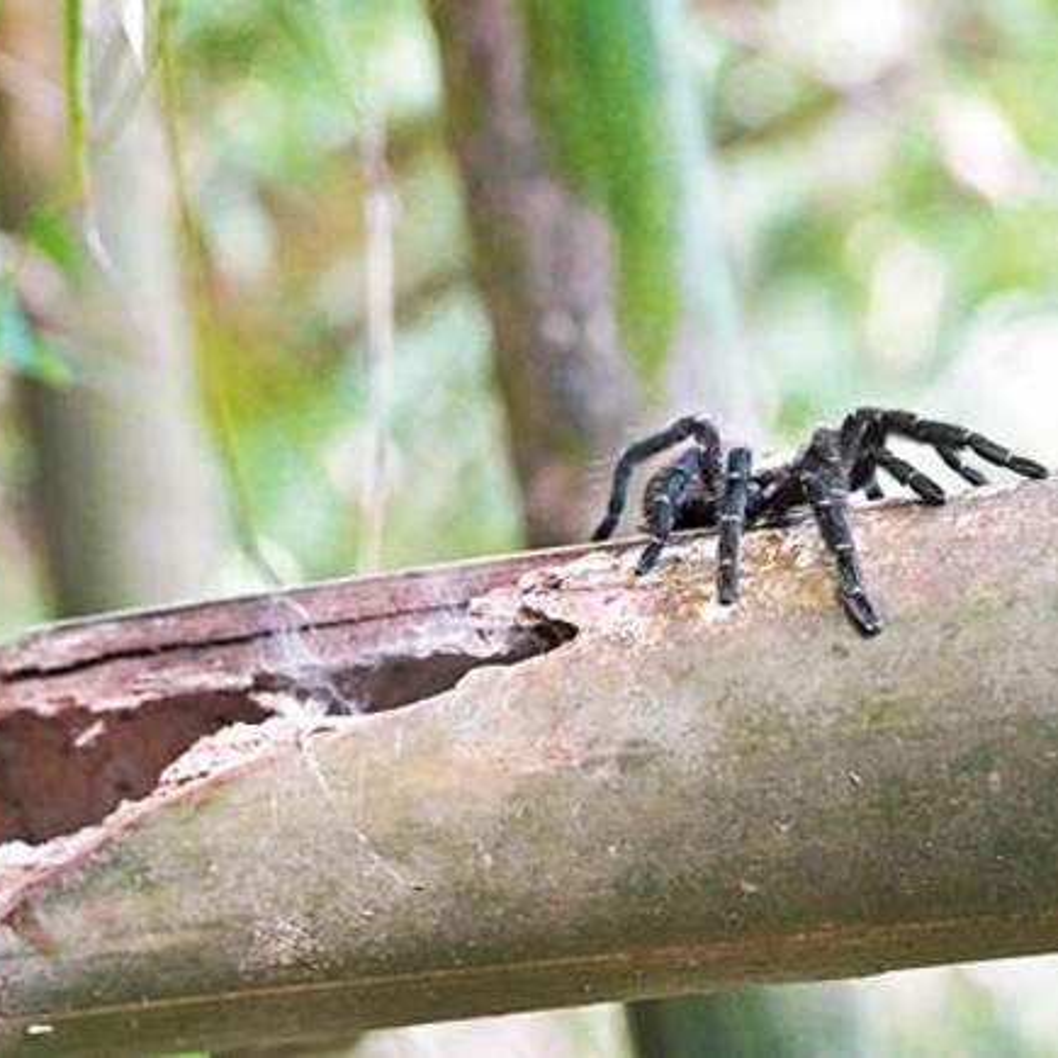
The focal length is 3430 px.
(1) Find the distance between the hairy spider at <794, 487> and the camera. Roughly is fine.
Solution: Judging by eye, the hairy spider at <794, 487> is 68 cm from the camera.
